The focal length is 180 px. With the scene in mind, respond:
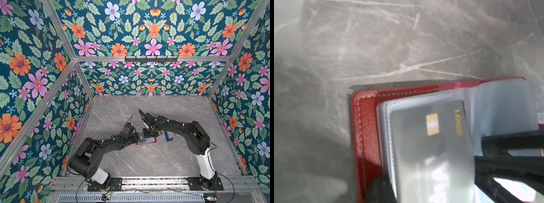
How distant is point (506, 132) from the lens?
152mm

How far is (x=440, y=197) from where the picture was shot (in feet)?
0.364

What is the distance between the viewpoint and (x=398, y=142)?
0.307 ft

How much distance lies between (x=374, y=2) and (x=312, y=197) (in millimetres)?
95

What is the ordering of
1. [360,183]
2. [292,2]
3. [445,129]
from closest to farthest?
1. [292,2]
2. [360,183]
3. [445,129]

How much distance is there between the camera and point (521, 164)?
11.0 centimetres

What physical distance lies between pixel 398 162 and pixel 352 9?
77 millimetres

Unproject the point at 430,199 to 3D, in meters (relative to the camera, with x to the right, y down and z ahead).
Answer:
(0.011, 0.051, 0.106)

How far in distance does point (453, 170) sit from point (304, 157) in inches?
3.32

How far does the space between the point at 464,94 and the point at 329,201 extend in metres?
0.097

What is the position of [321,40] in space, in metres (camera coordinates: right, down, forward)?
(-0.041, -0.027, 0.076)

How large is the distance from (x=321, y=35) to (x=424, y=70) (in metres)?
0.062

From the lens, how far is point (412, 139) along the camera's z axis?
9.8 cm

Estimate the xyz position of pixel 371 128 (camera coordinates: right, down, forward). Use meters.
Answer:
(-0.019, 0.013, 0.089)

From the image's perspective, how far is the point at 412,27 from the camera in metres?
0.104

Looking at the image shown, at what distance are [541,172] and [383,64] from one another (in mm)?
96

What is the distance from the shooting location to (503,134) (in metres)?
0.150

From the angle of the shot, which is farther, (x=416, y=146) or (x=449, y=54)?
(x=449, y=54)

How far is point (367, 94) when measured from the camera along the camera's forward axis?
0.089 meters

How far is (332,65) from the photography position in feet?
0.261

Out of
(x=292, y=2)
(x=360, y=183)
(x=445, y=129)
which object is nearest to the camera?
(x=292, y=2)

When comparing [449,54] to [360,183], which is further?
[449,54]

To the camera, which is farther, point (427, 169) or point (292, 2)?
point (427, 169)
